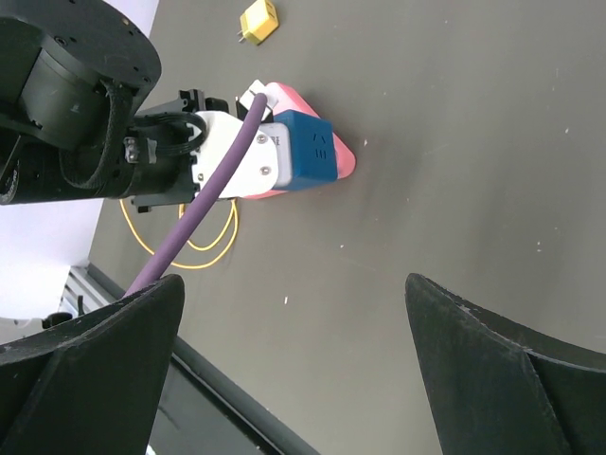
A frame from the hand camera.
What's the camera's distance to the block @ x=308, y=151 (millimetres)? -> Roughly 318 millimetres.
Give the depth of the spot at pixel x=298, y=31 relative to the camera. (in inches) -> 18.2 inches or so.
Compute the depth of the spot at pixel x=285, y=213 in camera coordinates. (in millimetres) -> 428 millimetres from the camera.
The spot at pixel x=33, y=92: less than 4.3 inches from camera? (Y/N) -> N.
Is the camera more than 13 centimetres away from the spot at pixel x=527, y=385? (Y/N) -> N.
